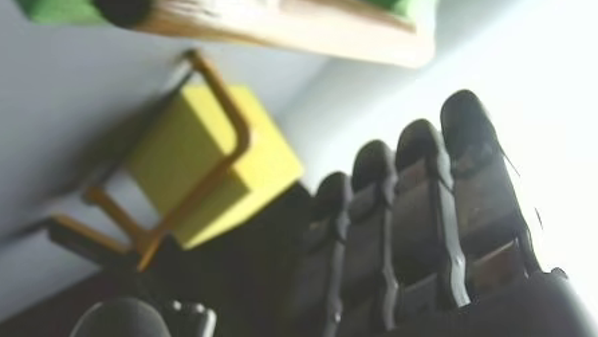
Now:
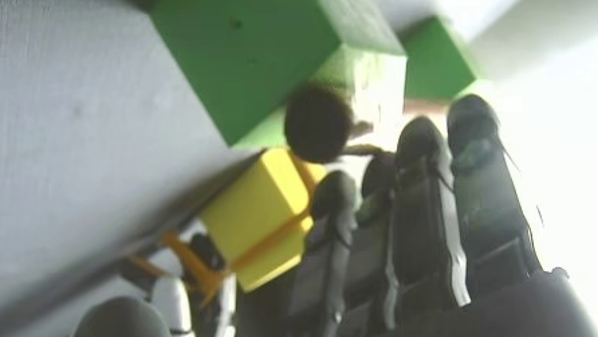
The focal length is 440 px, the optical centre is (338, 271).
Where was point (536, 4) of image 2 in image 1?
out of view
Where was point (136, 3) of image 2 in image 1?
out of view
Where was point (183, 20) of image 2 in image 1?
out of view
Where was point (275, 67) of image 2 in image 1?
out of view
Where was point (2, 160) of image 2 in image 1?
out of view
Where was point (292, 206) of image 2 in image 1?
[222, 146]
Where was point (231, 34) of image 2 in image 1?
out of view
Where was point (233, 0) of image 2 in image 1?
out of view
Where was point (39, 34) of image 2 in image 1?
out of view
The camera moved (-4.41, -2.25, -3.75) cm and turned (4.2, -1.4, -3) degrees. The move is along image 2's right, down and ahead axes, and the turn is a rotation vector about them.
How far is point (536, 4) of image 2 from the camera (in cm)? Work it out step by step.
Same point in image 1: out of view, so can't triangulate
Estimated depth ≈ 50.6 cm
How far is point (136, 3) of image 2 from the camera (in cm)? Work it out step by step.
Same point in image 1: out of view, so can't triangulate
Estimated depth ≈ 17.1 cm
